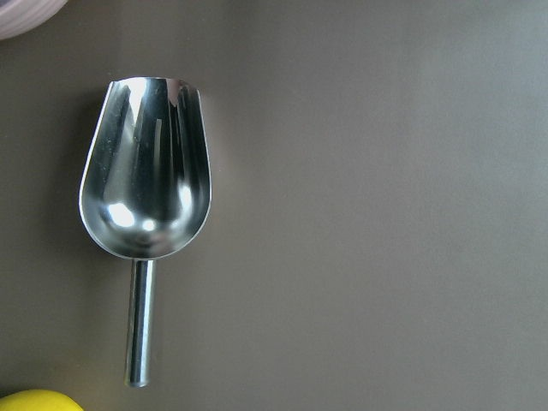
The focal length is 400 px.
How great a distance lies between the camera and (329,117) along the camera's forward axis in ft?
1.114

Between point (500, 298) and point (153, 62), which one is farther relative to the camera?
point (500, 298)

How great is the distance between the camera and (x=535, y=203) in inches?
14.03

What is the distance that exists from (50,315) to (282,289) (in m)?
0.202

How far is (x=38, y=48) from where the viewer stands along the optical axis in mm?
321

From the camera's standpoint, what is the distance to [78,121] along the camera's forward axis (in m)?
0.328

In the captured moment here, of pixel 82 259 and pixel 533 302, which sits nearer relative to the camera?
pixel 82 259

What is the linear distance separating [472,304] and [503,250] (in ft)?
0.186

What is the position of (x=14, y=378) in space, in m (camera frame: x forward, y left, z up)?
(0.346, 0.229, -0.154)

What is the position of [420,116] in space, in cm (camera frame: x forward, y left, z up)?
(34.4, -12.6, 7.6)

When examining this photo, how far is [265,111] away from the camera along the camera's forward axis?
33.6cm

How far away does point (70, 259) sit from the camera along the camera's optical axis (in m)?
0.339

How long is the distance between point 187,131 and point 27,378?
260 mm

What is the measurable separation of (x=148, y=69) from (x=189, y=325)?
0.728 feet

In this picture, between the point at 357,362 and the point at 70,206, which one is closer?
the point at 70,206

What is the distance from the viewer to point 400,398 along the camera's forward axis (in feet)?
1.203

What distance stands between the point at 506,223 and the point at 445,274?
72 millimetres

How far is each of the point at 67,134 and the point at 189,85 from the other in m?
0.111

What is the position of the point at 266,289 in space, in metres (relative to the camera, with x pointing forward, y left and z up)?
(0.351, 0.007, -0.076)

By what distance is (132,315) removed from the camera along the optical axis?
0.295 meters

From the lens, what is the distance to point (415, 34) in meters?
0.337
